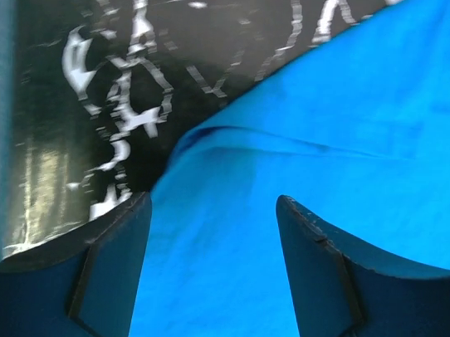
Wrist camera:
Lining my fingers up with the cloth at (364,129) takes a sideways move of 88 millimeters right.
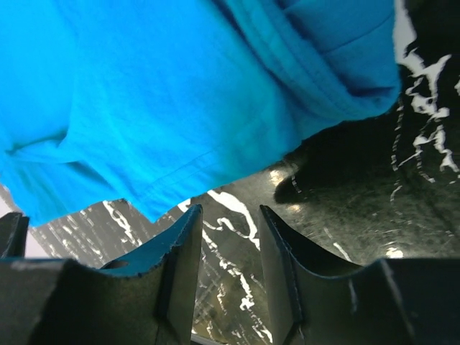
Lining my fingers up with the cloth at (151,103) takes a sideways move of 38 millimeters left.
